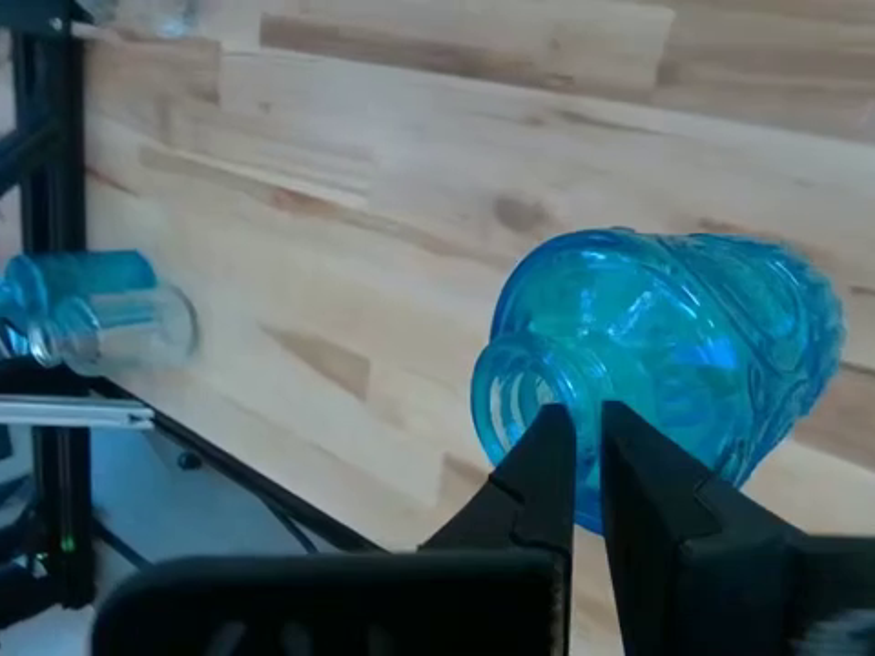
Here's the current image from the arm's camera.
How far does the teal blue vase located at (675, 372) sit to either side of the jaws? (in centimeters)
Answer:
2.1 right
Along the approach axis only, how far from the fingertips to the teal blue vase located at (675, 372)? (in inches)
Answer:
0.8
